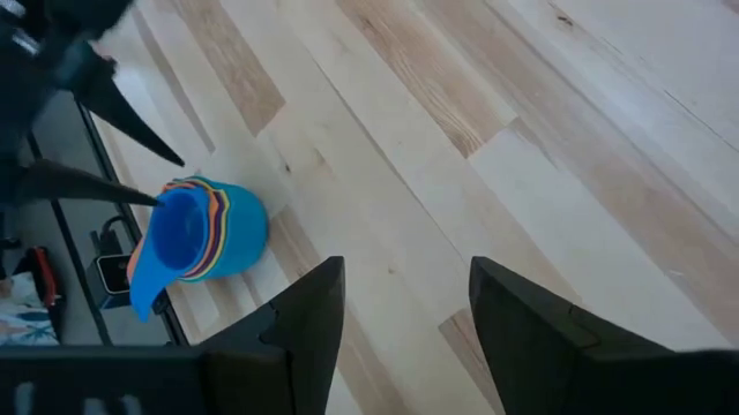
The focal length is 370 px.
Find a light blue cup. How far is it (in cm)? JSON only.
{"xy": [176, 253], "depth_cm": 29.8}
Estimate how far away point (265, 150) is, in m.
0.341
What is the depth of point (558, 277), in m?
0.231
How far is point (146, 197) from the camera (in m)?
0.259
